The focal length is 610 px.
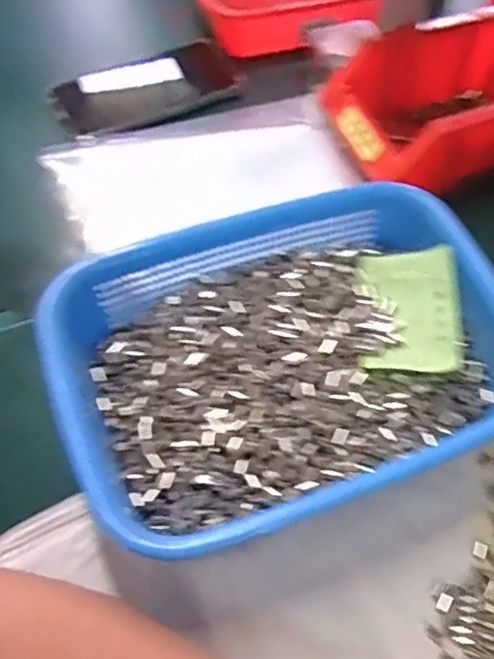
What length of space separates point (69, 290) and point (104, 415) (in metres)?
0.083

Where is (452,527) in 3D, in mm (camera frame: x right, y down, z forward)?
(137, 132, 380)

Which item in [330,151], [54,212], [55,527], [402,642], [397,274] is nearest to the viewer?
[402,642]

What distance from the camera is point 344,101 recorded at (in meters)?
0.548

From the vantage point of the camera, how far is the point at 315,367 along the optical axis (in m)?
0.400

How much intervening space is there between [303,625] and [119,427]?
0.168 m

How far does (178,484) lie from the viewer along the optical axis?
365 millimetres

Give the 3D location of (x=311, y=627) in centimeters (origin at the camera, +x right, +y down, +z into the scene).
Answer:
(3.8, 18.1, 34.9)

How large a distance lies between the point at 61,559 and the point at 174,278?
7.75 inches

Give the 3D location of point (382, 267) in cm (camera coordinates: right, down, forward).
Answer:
(10.0, -4.5, 44.4)

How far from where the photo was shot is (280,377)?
0.399 metres

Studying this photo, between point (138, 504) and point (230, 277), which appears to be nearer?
point (138, 504)

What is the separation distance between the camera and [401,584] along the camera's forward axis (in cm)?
36.3

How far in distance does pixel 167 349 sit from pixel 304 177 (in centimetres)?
22.9

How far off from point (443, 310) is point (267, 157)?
21.5 cm

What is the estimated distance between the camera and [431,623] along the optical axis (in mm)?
350

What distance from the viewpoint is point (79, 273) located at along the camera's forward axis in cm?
40.7

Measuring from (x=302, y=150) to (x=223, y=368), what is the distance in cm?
23.4

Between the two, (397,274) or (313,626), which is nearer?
(313,626)

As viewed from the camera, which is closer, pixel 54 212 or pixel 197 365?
pixel 197 365

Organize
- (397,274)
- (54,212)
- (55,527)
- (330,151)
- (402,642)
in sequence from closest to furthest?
(402,642) → (55,527) → (397,274) → (54,212) → (330,151)

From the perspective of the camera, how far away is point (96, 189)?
0.493 m

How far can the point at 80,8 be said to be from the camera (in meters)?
0.763
